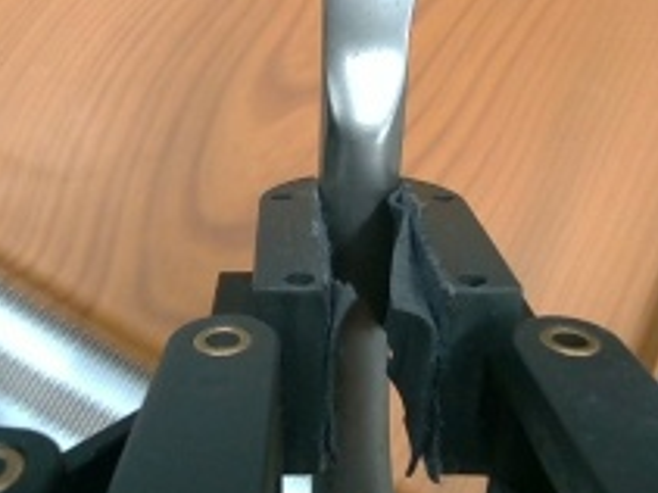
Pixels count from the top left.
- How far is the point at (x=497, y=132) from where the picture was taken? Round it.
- 24 centimetres
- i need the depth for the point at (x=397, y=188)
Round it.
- 11 centimetres
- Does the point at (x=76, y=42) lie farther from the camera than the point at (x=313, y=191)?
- yes
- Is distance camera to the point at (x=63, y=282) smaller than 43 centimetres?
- yes
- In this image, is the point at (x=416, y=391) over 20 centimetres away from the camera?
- no
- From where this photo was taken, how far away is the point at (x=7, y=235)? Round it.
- 20 centimetres
